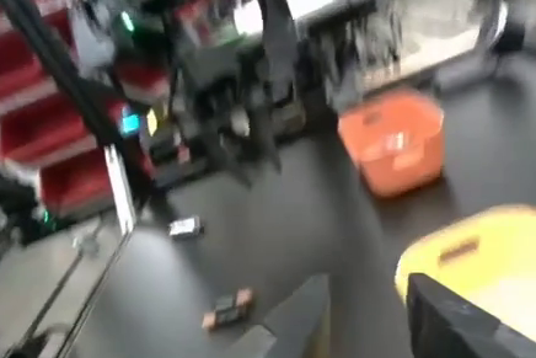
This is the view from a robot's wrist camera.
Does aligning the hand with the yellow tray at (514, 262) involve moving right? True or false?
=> true
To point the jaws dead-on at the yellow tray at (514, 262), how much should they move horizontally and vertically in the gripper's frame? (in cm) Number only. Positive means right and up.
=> (13, -7)
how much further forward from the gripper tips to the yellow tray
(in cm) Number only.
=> 17
